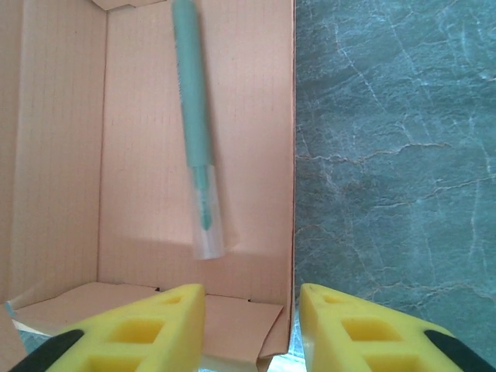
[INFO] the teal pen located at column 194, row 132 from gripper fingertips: 2.8 inches
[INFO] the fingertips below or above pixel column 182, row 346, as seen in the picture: above
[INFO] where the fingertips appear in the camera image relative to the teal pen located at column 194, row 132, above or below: below
